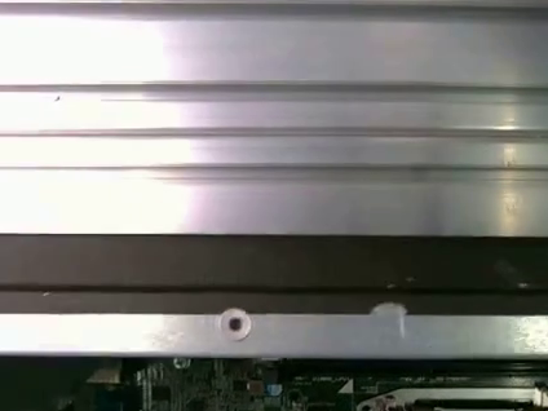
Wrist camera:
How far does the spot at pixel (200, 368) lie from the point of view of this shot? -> Approx. 224 mm.
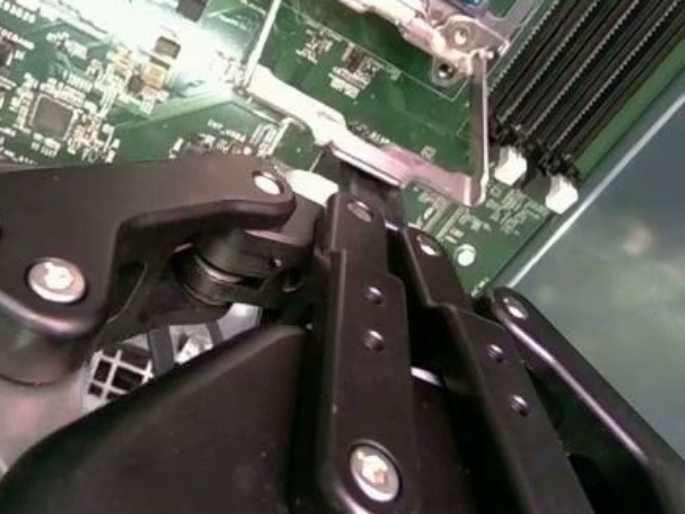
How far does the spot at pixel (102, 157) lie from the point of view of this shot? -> Approx. 200 mm.
